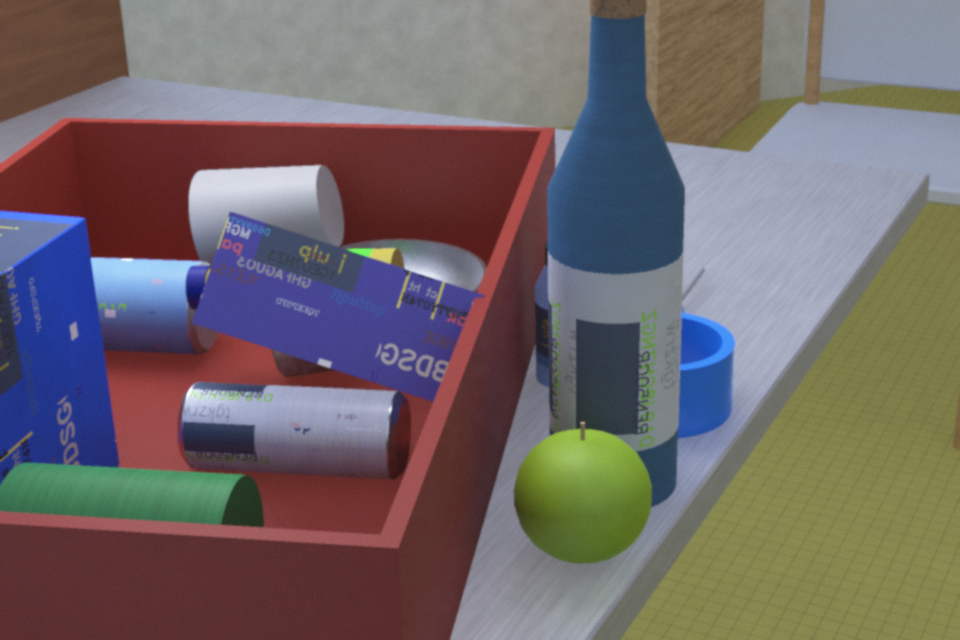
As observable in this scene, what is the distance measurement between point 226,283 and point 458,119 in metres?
0.787

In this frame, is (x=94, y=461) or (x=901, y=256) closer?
(x=94, y=461)

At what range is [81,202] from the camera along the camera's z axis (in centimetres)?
125.9

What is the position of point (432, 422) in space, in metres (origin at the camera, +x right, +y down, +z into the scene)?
(-0.023, 0.050, 0.742)

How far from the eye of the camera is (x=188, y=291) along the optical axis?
1.024 meters

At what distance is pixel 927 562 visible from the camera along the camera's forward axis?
2.278m

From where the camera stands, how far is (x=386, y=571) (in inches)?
25.43

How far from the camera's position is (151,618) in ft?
2.216

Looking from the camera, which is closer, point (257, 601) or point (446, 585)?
point (257, 601)

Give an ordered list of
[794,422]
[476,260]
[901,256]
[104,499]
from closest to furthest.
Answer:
[104,499]
[476,260]
[794,422]
[901,256]

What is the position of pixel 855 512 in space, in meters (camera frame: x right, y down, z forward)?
(0.591, 0.303, 2.411)

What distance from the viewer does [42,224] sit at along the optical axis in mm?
872

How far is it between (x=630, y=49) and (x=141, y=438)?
409mm

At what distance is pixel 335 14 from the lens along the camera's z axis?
13.082 feet

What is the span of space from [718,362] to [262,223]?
299 mm

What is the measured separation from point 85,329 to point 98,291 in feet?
0.596

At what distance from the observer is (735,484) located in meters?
2.500
